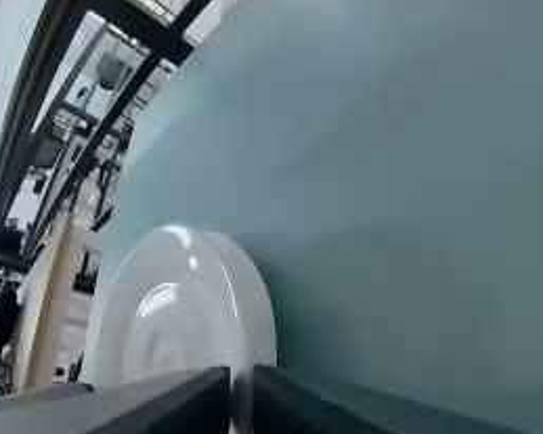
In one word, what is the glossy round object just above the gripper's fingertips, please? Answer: Plate
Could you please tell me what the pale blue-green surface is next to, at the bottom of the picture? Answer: The pale blue-green surface is next to a shiny white plate, which is by the gripper's dark fingertips.
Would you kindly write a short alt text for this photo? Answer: A wrist-camera view of a gripper at a glossy white dish against a pale blue-green surface, with a cluttered room at the left.
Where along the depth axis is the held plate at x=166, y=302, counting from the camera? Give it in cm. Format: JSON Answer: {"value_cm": 16.5}
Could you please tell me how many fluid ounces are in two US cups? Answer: 16 US fluid ounces
